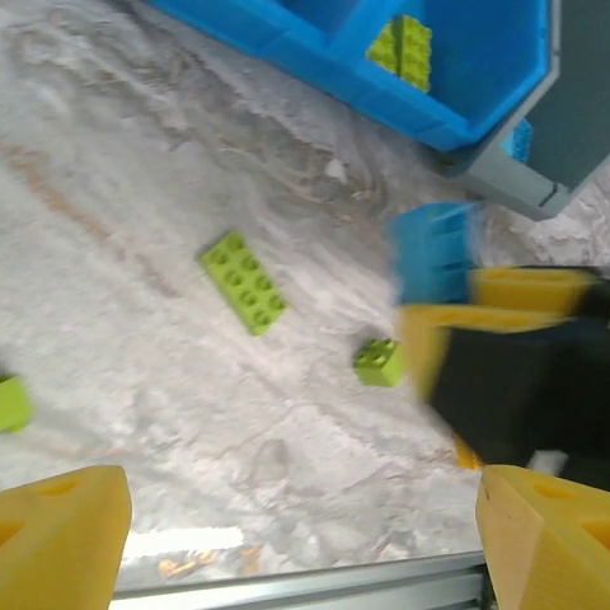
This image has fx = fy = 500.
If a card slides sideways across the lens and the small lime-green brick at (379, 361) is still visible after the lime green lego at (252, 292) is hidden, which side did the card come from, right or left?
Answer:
Left.
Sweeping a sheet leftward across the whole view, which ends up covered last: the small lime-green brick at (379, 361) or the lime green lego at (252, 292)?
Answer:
The lime green lego.
